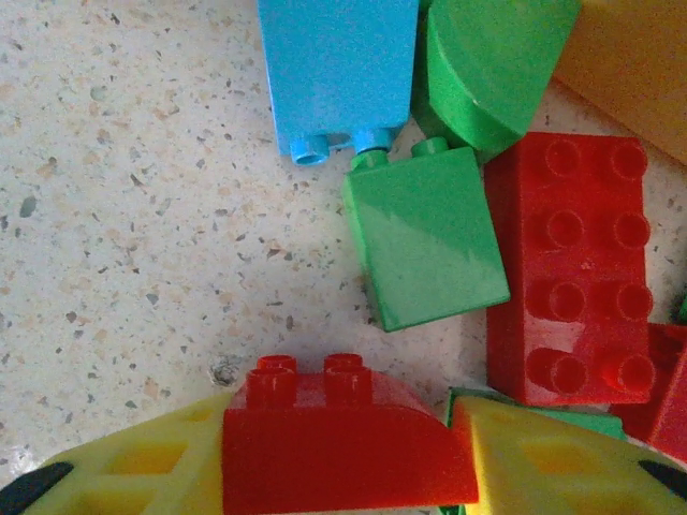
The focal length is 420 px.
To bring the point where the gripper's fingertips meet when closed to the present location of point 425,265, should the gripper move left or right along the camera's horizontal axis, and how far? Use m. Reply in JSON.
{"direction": "right", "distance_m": 0.017}

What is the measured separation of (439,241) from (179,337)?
68 millimetres

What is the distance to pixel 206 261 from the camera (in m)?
0.11

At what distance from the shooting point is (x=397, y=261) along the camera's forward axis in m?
0.10

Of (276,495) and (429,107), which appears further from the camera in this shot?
(429,107)

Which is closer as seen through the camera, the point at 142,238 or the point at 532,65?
the point at 532,65

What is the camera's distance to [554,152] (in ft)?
0.32

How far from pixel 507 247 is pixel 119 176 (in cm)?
9.9

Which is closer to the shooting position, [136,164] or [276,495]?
[276,495]

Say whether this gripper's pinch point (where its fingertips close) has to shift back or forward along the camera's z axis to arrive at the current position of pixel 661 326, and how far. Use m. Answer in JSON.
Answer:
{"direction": "forward", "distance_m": 0.018}

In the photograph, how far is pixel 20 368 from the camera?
0.10m

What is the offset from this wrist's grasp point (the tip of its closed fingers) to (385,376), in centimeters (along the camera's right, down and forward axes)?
(0.9, -0.6, 1.3)

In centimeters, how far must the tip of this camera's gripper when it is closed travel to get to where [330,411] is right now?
1.8

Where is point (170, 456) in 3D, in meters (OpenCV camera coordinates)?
(-0.030, 0.033, 0.070)

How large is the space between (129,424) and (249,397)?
0.04m

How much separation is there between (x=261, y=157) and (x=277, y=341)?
0.05m

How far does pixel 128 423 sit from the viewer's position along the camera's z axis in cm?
10.3

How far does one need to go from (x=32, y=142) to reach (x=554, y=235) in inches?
5.12

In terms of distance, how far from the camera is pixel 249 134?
11.1cm

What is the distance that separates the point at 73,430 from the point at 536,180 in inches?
4.97

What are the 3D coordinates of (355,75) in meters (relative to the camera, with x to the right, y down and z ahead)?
(0.002, -0.039, 0.088)

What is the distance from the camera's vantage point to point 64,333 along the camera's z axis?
103mm

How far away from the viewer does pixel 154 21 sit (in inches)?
4.32

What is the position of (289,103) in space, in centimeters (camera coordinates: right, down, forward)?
(-1.2, -3.5, 9.1)

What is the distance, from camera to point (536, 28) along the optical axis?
86mm
